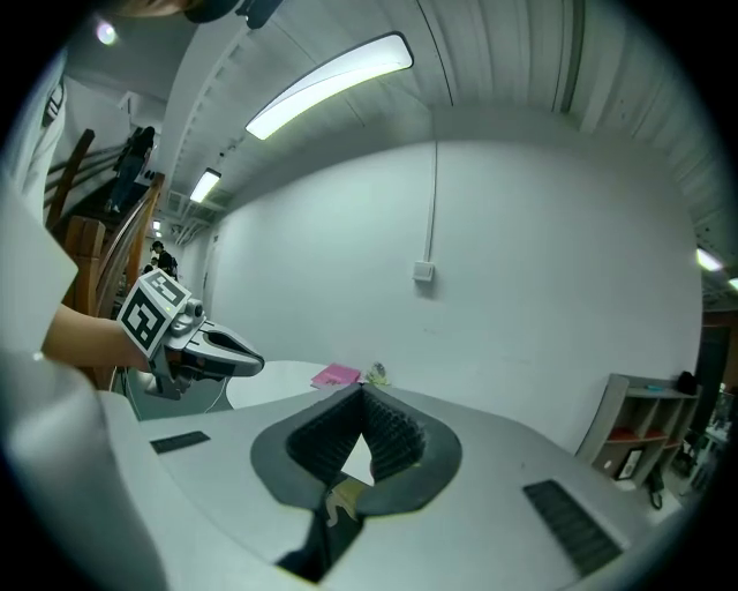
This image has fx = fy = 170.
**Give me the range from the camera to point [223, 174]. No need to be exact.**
About 165 cm.

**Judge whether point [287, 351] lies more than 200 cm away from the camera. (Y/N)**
N.

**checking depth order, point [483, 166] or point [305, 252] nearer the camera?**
Point [483, 166].

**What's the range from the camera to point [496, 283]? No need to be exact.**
About 64 cm.

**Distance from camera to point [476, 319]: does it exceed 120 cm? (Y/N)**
N.

